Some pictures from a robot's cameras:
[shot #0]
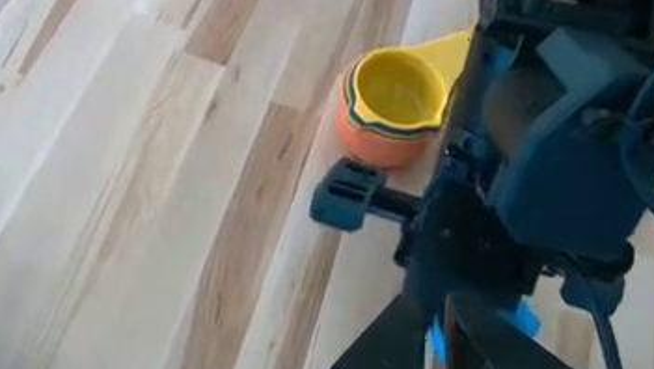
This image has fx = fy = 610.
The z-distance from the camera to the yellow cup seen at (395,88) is four hundred seventy-nine millimetres.
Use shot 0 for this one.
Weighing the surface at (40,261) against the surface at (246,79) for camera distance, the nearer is the surface at (40,261).
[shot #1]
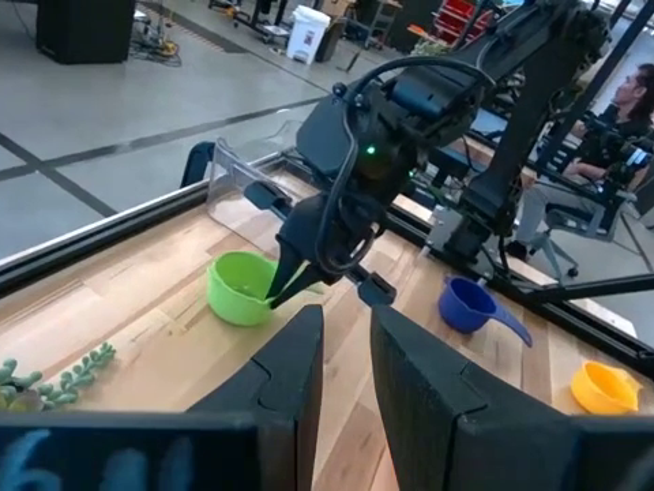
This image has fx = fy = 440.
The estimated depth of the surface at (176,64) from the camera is three thousand eight hundred ninety millimetres.
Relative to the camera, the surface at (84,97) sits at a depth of two thousand seven hundred eleven millimetres.
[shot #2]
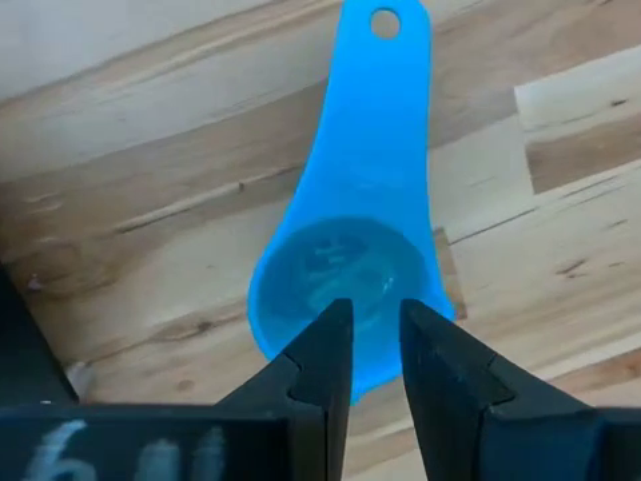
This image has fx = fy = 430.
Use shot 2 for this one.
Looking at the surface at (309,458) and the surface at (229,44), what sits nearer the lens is the surface at (309,458).
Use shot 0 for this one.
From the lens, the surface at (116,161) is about four hundred sixty-five millimetres away.
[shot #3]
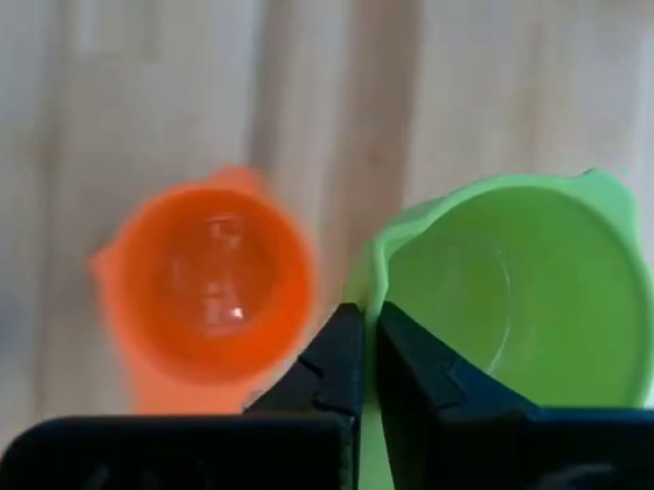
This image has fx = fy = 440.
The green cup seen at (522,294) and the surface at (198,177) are one hundred sixty-three millimetres apart.
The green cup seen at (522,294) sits one hundred forty-five millimetres from the camera.
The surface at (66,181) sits two hundred nineteen millimetres from the camera.
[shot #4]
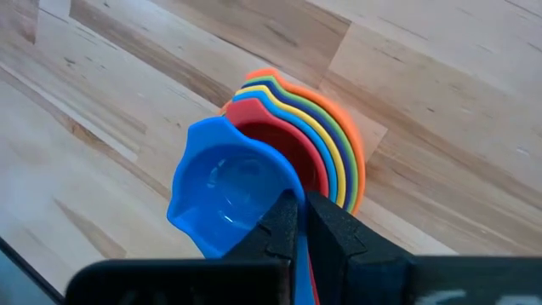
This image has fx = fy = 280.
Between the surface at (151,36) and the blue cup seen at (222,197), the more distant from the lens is the surface at (151,36).
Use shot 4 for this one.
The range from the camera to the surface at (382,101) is one hundred sixty-two millimetres.
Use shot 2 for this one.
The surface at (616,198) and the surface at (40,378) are two hundred thirty-seven millimetres apart.
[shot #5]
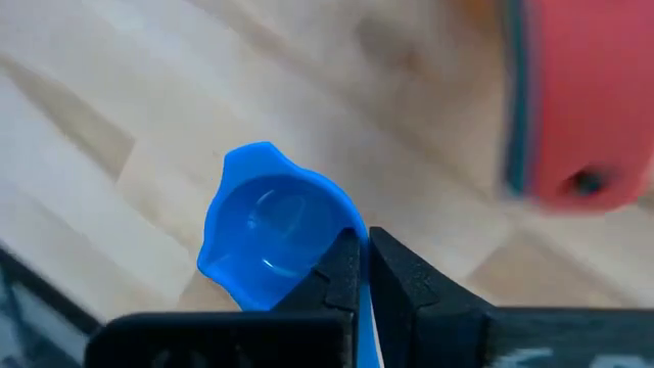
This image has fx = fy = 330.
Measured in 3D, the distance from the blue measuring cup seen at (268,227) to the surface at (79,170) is one hundred fifty-eight millimetres.
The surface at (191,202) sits one hundred ninety-two millimetres from the camera.
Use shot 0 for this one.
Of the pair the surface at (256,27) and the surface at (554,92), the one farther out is the surface at (256,27).
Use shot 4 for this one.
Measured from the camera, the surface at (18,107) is three hundred two millimetres away.
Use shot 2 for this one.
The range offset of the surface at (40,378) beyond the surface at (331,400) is one hundred one millimetres.
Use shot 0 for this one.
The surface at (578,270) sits three hundred five millimetres from the camera.
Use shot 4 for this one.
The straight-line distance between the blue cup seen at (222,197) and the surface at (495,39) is one hundred fifty-six millimetres.
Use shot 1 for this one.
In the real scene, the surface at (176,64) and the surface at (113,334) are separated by four thousand forty-two millimetres, point to point.
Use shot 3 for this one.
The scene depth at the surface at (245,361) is two hundred eight millimetres.
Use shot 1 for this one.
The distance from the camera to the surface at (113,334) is four hundred one millimetres.
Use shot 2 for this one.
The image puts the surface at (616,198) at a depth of one hundred seventy-six millimetres.
